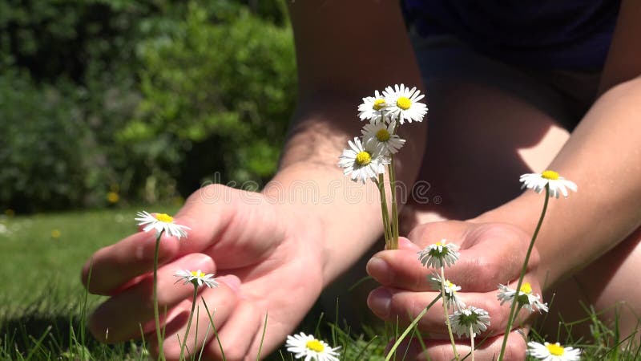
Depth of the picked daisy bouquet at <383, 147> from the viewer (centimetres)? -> 52.3 cm
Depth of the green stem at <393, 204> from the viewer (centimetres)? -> 55.0 cm
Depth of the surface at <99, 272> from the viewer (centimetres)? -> 56.7 cm
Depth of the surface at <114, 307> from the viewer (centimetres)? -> 57.3 cm
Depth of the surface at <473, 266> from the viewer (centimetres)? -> 55.1 cm
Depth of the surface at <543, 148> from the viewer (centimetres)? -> 82.2 cm
